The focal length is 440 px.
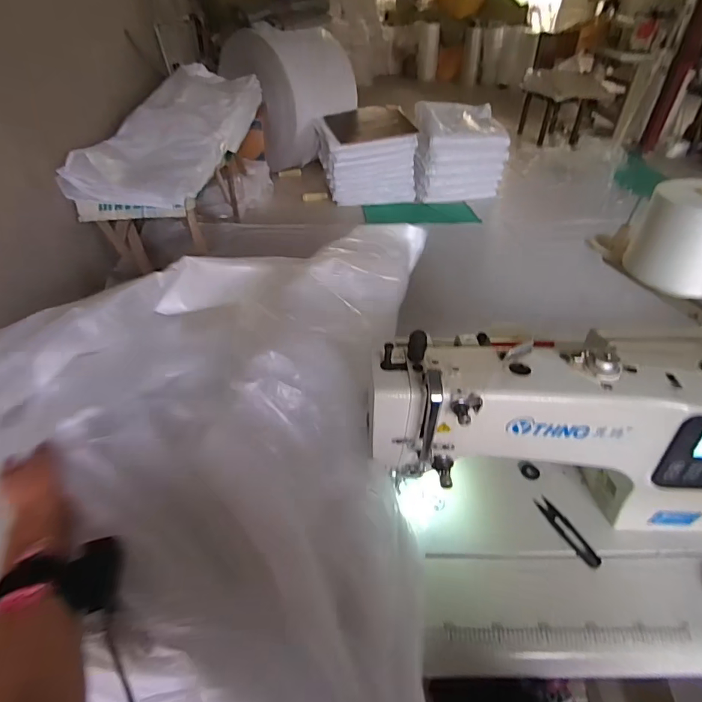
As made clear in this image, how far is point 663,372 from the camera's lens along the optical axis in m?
0.457

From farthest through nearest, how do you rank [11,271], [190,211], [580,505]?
[190,211], [11,271], [580,505]

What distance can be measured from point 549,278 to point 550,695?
7.523 feet

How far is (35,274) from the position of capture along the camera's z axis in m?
1.911

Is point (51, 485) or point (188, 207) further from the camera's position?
point (188, 207)

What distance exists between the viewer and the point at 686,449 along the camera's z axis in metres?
0.451

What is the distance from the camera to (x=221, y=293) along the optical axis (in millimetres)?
772

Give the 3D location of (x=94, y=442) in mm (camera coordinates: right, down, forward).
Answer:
(-328, 117, 565)

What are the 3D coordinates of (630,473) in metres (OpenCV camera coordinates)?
(0.306, 0.134, 0.483)

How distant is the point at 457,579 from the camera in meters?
0.519

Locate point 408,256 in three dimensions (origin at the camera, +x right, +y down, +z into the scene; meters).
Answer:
(0.102, -0.169, 0.787)

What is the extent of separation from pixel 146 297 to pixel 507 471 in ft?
2.077

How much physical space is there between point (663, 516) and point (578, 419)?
22.9 centimetres

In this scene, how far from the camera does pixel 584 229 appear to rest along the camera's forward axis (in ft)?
8.067

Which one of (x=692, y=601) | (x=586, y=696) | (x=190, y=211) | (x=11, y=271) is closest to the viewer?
(x=692, y=601)

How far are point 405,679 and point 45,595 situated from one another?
344 mm

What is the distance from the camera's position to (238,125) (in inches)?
97.26

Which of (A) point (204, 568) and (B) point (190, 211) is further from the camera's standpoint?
(B) point (190, 211)

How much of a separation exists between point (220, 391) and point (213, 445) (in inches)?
2.61

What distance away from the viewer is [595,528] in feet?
1.849

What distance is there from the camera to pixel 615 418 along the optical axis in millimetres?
442

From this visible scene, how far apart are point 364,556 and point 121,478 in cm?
32.3
